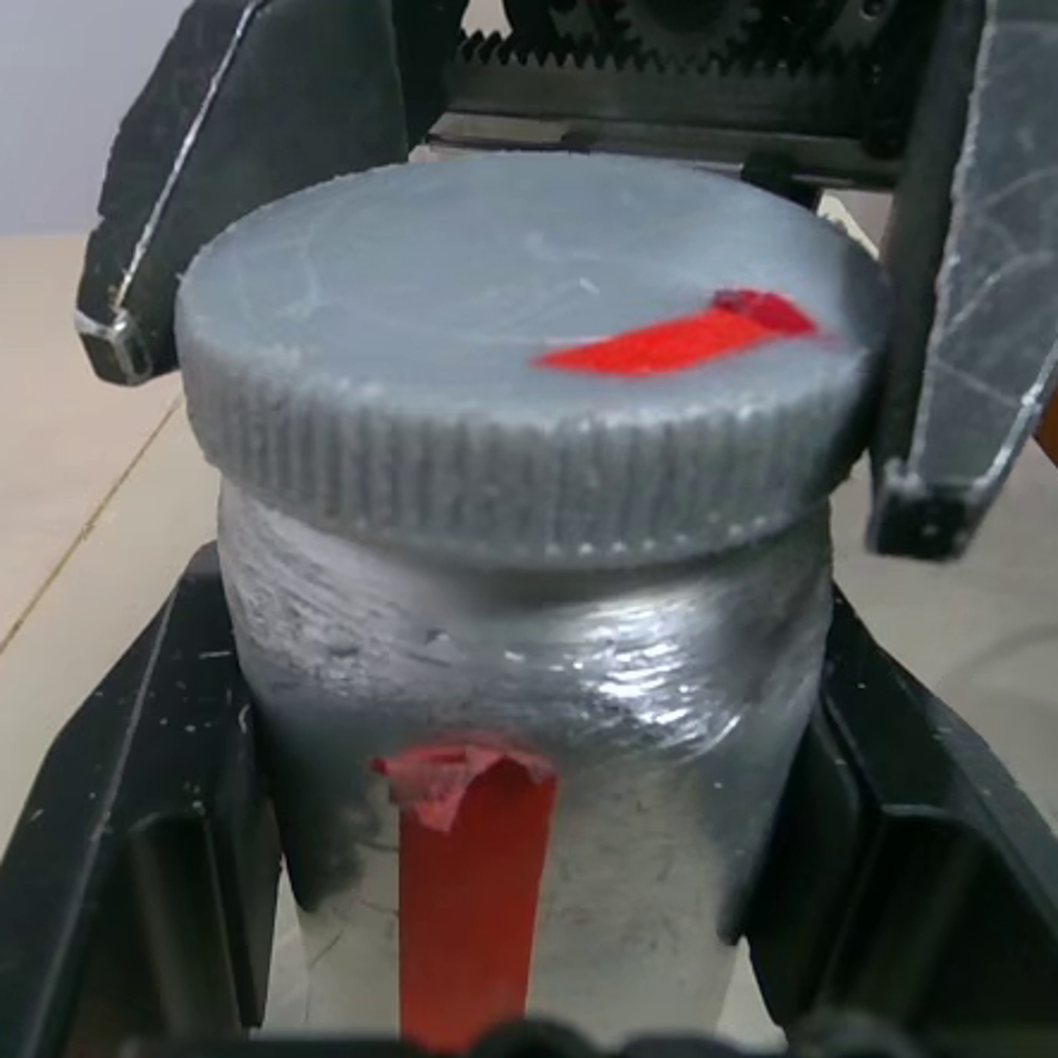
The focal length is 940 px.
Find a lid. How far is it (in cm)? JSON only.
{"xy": [502, 357], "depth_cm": 5.3}
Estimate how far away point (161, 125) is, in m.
0.068
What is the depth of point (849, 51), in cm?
9.4
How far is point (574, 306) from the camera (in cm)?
5.7
